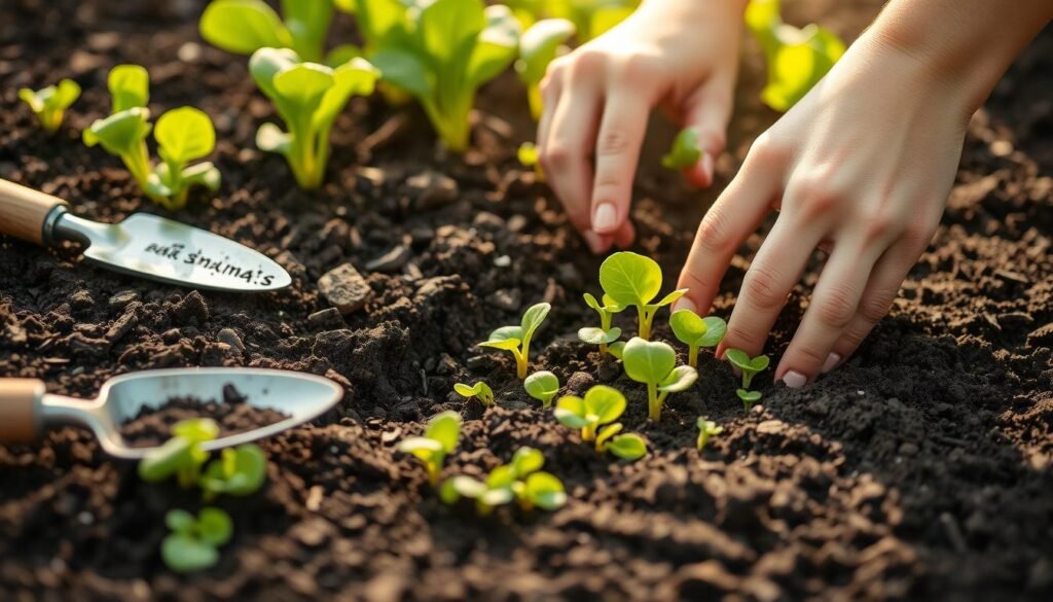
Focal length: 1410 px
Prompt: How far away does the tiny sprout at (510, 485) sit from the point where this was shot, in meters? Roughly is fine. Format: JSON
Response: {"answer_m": 0.65}

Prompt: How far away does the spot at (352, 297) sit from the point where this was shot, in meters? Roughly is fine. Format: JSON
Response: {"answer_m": 0.79}

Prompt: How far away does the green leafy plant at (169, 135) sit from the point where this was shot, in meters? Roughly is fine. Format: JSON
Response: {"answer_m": 0.81}

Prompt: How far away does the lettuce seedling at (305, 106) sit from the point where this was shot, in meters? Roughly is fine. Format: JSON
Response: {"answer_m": 0.83}

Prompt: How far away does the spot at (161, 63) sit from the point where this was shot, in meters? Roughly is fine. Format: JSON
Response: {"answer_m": 0.99}

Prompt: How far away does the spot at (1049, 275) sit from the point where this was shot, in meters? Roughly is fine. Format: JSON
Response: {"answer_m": 0.83}

